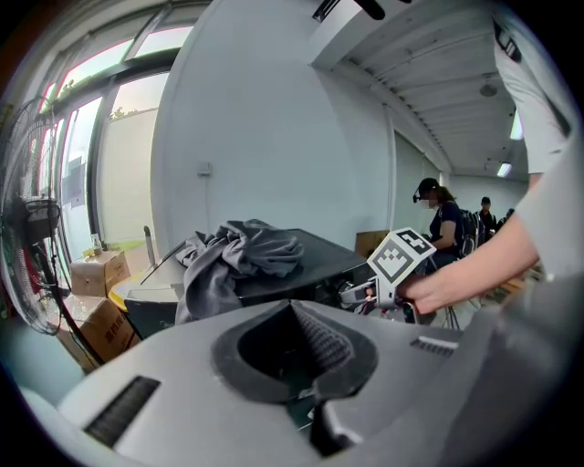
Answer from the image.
The distance between the camera and the machine at <319, 260> comes out to 36.2 centimetres.
Out of point <336, 155> and point <240, 264>, closest to the camera is point <240, 264>.
Looking at point <382, 301> and point <224, 192>, what sits nearer the lens is point <382, 301>.
Of the pair point <349, 121> and point <260, 289>, the one farther out is point <349, 121>.
The machine at <319, 260> and point <336, 155> sit about 103.4 centimetres from each other.
The camera is separated from point <303, 168> by 95.5 centimetres.
A straight line from point <240, 264> to point <349, 121> would be 147.6 centimetres long.
